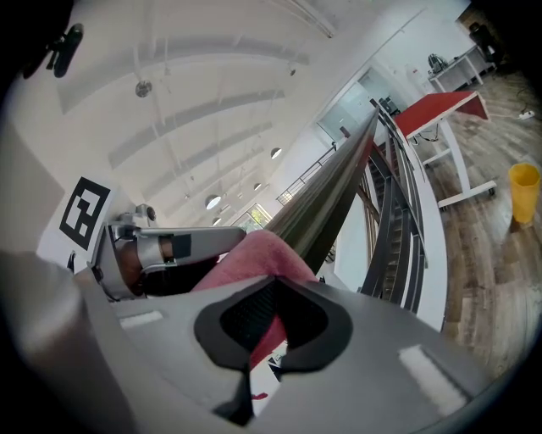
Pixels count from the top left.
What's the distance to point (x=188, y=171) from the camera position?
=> 9.9 ft.
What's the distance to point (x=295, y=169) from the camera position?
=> 17.7 ft.
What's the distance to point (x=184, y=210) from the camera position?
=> 13.1 ft.
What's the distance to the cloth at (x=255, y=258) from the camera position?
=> 0.4 ft.
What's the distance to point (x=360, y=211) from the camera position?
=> 7.7 ft.
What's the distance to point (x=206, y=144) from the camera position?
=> 9.3 ft.
